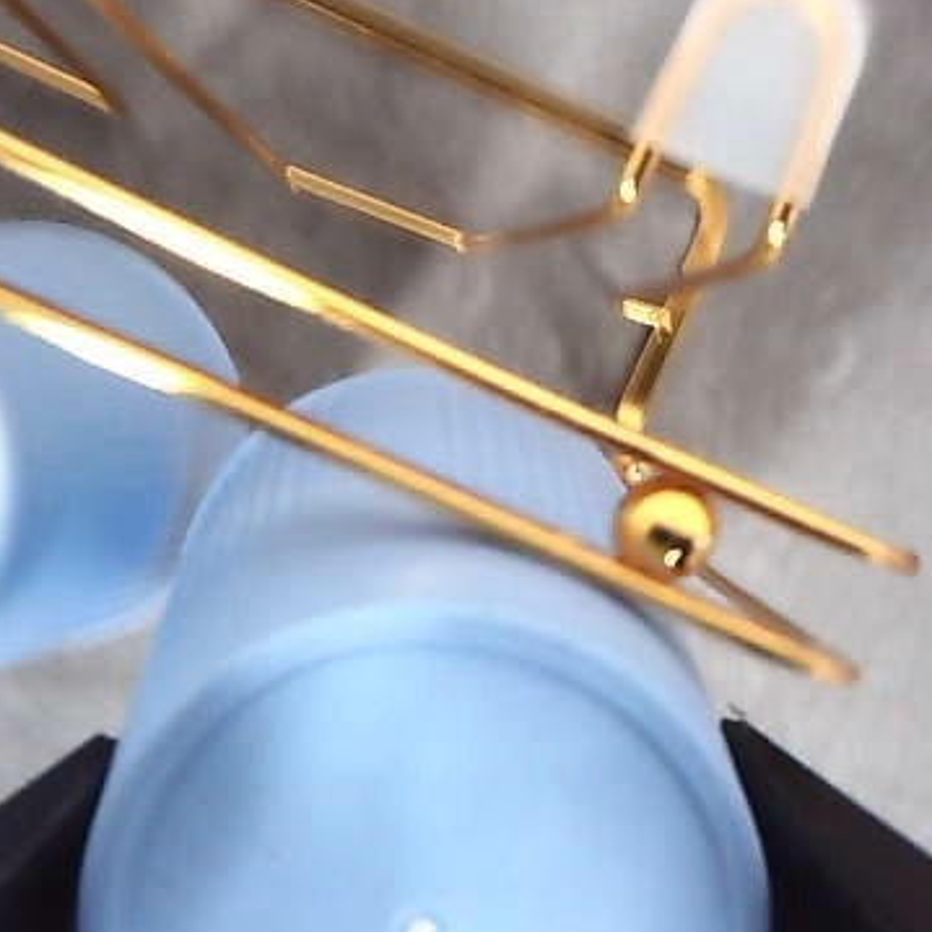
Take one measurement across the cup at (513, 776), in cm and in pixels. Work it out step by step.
Actual span ≈ 4.9 cm
Endpoints: (112, 776), (733, 776)
Apparent span = 733 - 112 = 621 px
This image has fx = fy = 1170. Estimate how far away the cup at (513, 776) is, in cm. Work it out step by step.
Distance = focal length * actual span / apparent span = 1170 * 4.9 / 621 = 9.2 cm
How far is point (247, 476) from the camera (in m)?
0.132
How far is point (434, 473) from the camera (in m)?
0.109
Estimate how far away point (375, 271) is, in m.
0.265
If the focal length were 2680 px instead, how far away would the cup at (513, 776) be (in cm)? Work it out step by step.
Distance = focal length * actual span / apparent span = 2680 * 4.9 / 621 = 21.1 cm
